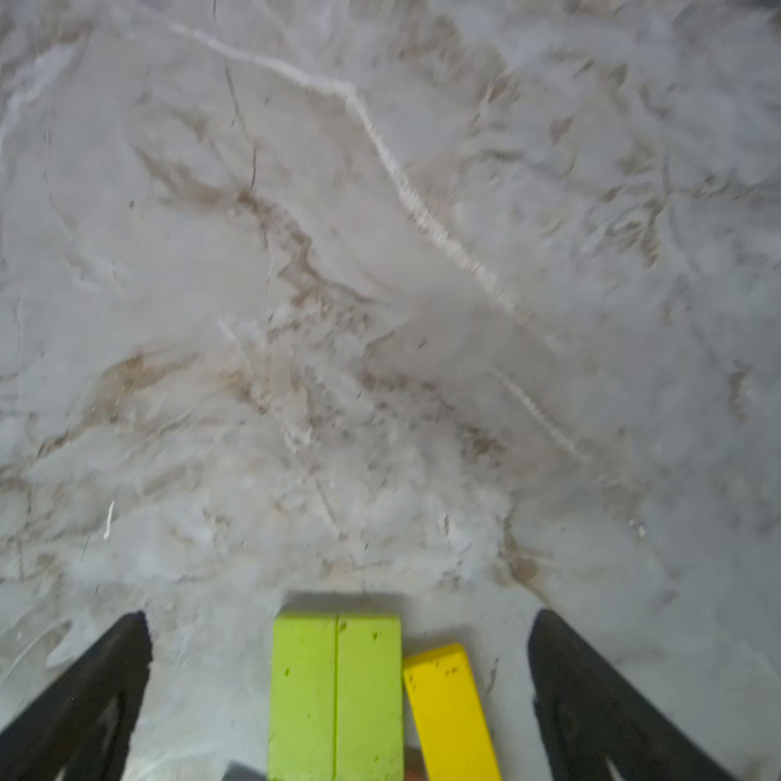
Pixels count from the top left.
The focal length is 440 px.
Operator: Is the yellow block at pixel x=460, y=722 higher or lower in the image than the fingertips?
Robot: lower
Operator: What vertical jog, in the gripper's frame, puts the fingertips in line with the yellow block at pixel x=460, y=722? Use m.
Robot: down 0.122 m
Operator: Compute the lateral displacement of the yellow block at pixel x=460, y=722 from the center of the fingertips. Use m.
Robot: right 0.052 m
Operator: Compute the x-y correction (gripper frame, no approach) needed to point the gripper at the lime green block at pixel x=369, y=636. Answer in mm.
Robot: right 12 mm and down 99 mm
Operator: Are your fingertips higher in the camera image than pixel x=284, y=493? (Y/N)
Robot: N
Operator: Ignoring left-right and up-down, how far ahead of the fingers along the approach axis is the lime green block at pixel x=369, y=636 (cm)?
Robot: 7.1 cm
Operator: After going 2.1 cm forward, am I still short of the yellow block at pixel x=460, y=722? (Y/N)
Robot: Y
